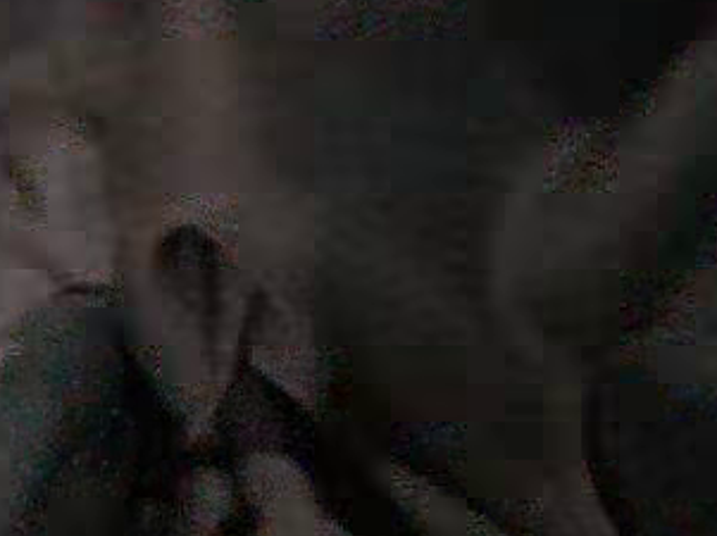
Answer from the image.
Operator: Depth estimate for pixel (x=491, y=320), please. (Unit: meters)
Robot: 0.100 m
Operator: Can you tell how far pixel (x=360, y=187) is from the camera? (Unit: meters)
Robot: 0.098 m
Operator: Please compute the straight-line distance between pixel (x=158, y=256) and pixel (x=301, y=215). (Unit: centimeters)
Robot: 1.5 cm
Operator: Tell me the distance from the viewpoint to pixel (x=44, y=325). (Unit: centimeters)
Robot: 8.2 cm
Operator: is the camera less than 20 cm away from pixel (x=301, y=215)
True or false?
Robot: true
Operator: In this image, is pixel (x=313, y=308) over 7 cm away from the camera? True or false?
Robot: true
